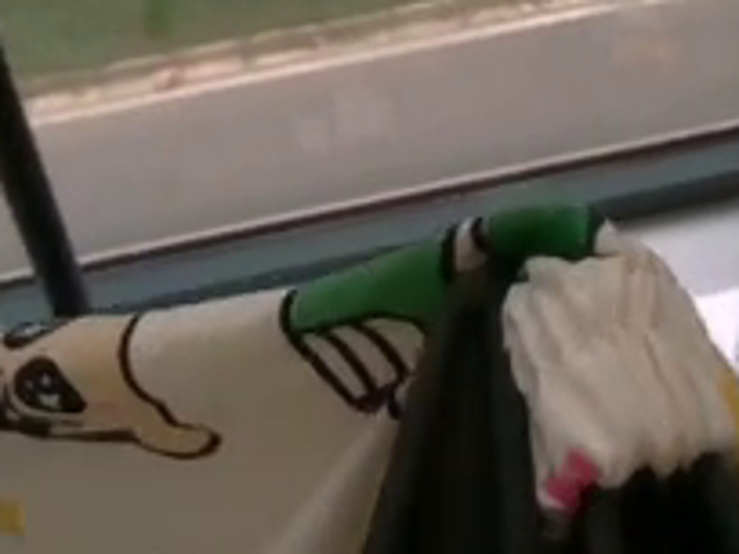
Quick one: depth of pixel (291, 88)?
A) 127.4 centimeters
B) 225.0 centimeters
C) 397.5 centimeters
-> A
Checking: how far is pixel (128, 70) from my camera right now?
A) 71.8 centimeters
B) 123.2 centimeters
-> B
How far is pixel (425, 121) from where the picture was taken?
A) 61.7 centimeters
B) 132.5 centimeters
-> B
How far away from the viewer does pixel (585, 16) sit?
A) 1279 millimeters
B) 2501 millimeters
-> A
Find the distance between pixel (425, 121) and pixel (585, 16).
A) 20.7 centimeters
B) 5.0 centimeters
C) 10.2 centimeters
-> A
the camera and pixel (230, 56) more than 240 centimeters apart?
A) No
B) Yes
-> A
